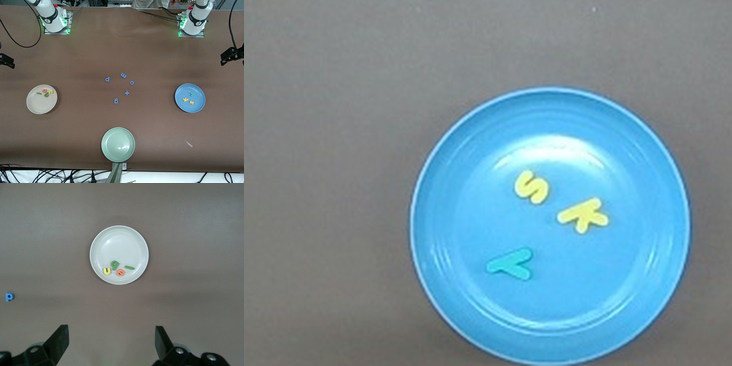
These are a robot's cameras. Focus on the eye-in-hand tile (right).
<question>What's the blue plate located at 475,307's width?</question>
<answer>Looks like 0.199 meters.</answer>
